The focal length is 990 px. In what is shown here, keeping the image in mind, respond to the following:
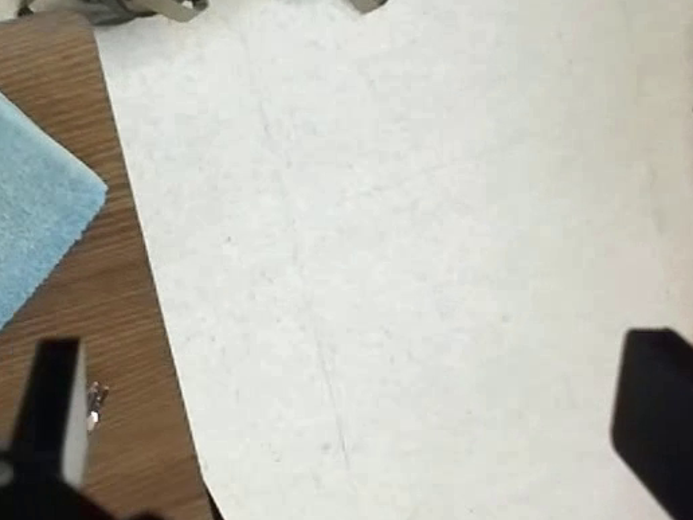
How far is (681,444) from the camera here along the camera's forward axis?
14.6cm

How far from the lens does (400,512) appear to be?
146.5 centimetres

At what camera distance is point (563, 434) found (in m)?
1.580

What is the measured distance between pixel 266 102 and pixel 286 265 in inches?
8.61

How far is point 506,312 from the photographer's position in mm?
1500

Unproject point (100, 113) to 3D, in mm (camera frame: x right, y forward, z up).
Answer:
(-128, 502, 77)

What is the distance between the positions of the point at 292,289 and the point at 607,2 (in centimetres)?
63.1

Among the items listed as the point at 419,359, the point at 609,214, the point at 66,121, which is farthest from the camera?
the point at 609,214

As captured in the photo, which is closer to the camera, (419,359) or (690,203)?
(419,359)

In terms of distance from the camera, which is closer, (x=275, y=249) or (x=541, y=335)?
(x=275, y=249)

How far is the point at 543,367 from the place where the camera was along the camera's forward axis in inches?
60.80

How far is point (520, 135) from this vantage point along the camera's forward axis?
1471mm

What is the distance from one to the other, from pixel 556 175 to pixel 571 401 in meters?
0.347

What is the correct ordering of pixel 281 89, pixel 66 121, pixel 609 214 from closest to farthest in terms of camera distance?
pixel 66 121, pixel 281 89, pixel 609 214

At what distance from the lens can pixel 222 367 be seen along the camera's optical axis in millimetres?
1310

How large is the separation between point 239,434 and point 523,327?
46.2 centimetres

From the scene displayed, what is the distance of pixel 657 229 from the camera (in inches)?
63.21

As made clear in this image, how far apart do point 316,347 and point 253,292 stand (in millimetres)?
125

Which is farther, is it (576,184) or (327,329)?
(576,184)

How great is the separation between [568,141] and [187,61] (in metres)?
0.593

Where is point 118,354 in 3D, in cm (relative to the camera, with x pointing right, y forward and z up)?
(-12.3, 52.3, -5.1)

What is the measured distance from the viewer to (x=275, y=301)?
4.374 feet

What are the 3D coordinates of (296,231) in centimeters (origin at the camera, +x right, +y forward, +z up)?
(-7.0, 133.1, 3.8)
